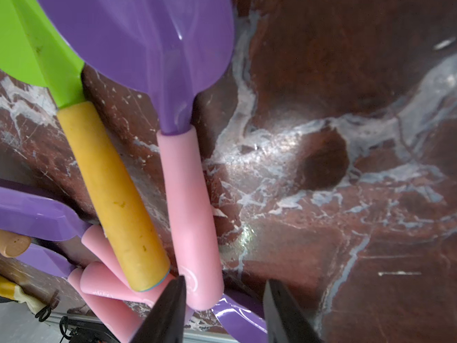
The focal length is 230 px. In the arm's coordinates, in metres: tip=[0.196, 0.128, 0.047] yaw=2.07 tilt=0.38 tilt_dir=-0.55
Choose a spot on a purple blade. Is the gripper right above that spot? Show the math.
Purple blade: pixel (138, 6)
Where the gripper would land: (251, 208)
Error right in the image ≈ -0.041 m
Error up in the image ≈ 0.087 m
Image right, in the arm's axes = (cos(yaw), sin(yaw)) = (cos(2.07), sin(2.07)) = (-0.479, 0.878)
Image up, in the arm's axes = (-sin(yaw), cos(yaw)) = (-0.878, -0.479)
Move = error right × image right + error up × image up = -0.041 × (-0.479, 0.878) + 0.087 × (-0.878, -0.479) = (-0.057, -0.078) m
Target = tip + move = (0.196, 0.128) + (-0.057, -0.078) = (0.139, 0.050) m
Distance to move = √((-0.057)² + (-0.078)²) = 0.097 m
Lined up (within 0.02 m)? 0.097 ≥ 0.02, so no
